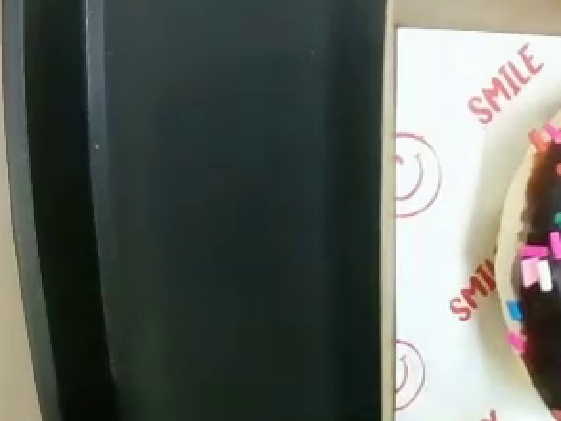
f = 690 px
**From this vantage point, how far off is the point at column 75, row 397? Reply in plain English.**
Depth: 13.9 cm.

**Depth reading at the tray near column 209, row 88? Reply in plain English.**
14.0 cm or so.

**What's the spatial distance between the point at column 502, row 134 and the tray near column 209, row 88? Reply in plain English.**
I get 6.4 cm.

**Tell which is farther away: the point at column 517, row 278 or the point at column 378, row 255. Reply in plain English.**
The point at column 378, row 255 lies farther out.

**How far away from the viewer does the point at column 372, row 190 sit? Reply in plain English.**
Roughly 14.7 cm.

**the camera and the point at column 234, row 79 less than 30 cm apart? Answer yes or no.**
Yes

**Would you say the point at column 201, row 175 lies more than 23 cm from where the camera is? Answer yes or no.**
No

